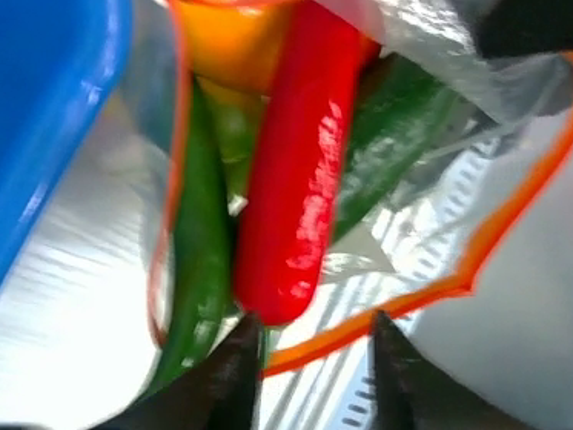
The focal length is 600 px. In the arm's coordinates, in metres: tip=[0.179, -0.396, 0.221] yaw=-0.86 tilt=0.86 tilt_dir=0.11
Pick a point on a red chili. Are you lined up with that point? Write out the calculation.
Red chili: at (288, 215)
Going straight down, the gripper lands at: (215, 265)
Offset right in the image ≈ 0.020 m
Offset up in the image ≈ 0.017 m
Image right, in the arm's axes = (cos(yaw), sin(yaw)) = (cos(-0.86), sin(-0.86)) = (0.652, -0.758)
Image up, in the arm's axes = (-sin(yaw), cos(yaw)) = (0.758, 0.652)
Move = offset right × image right + offset up × image up = 0.020 × (0.652, -0.758) + 0.017 × (0.758, 0.652) = (0.026, -0.004) m
Target = tip + move = (0.179, -0.396) + (0.026, -0.004) = (0.205, -0.400) m
Length of the move = √(0.026² + (-0.004)²) = 0.026 m
Lined up (within 0.02 m)? 0.026 ≥ 0.02, so no
